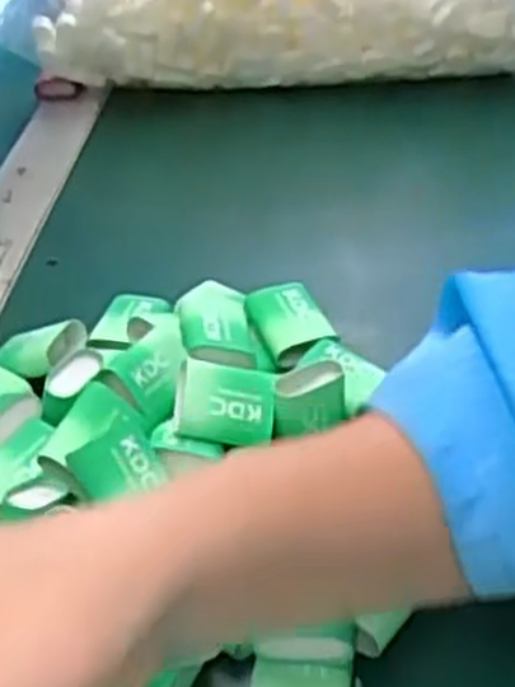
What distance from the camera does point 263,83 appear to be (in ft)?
2.60

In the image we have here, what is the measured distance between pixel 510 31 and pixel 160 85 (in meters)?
0.27

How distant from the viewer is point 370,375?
0.48 meters

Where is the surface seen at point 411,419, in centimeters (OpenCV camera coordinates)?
(4.9, 2.4, 31.7)

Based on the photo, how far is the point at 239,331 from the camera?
489 millimetres

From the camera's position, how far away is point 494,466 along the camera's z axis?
307 mm

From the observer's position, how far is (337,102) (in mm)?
797

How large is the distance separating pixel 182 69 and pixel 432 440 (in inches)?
21.46

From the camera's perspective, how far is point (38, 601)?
23.4 centimetres

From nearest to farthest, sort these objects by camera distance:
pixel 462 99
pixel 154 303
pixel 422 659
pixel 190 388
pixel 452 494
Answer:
pixel 452 494 < pixel 422 659 < pixel 190 388 < pixel 154 303 < pixel 462 99

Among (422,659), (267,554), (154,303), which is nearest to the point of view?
(267,554)

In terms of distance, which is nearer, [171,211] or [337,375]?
[337,375]

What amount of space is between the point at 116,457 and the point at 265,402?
0.07 metres

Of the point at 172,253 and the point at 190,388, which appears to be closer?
the point at 190,388

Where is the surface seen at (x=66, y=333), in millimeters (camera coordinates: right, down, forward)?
(-96, -5, 510)

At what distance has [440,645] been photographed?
0.35 m

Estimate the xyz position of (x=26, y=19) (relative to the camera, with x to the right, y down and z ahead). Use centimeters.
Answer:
(-17.3, -24.2, 74.8)

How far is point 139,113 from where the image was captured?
2.622 feet

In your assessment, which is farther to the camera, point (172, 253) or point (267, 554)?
point (172, 253)

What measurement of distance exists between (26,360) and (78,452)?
116mm

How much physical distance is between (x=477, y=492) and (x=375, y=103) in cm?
54.0

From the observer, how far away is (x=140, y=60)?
77.2 centimetres

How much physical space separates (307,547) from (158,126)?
55.5 cm
